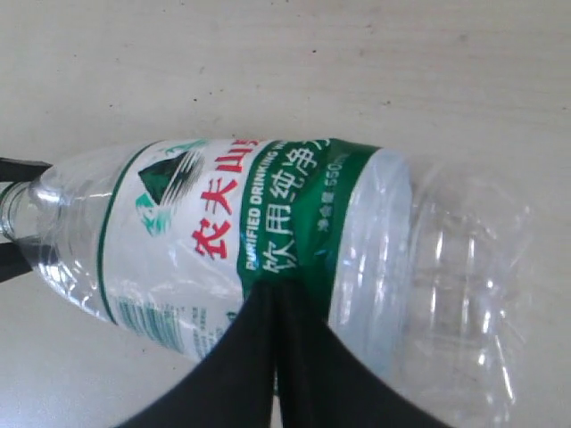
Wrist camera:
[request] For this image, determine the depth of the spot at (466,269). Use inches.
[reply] 5.3 in.
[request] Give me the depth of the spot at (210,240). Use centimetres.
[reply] 11.8 cm.
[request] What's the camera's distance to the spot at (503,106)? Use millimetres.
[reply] 137 mm.
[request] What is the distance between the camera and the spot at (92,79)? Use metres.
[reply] 0.247 m.
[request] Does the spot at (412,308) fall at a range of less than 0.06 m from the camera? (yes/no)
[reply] No.
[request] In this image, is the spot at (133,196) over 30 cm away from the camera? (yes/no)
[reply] No.
